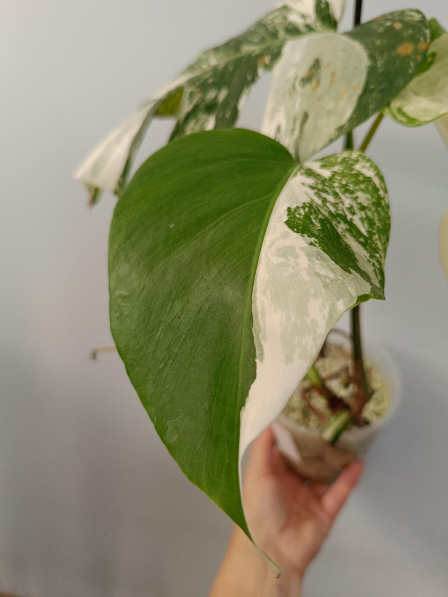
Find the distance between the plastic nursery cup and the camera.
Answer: Roughly 17.2 inches from the viewpoint.
